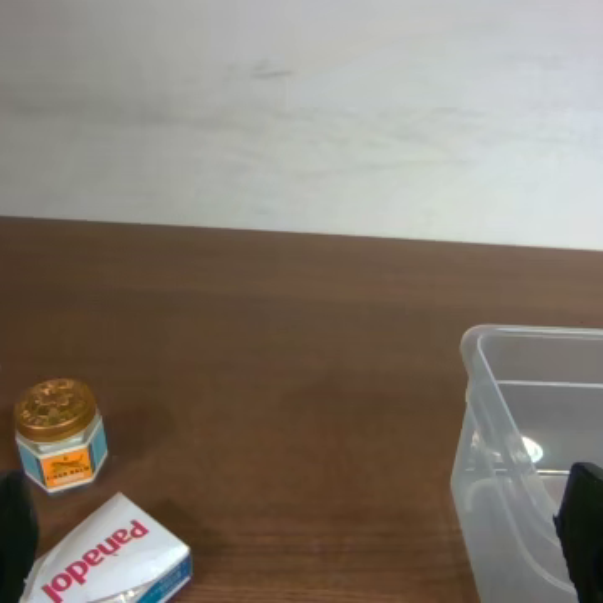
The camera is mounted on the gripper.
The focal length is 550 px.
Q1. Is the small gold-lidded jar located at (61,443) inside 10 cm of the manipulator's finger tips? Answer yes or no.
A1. No

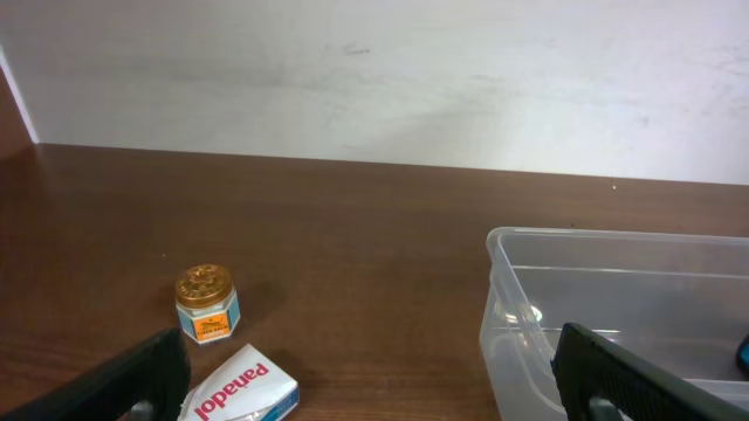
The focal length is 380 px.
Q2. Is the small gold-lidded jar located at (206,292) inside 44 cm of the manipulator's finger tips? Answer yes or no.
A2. Yes

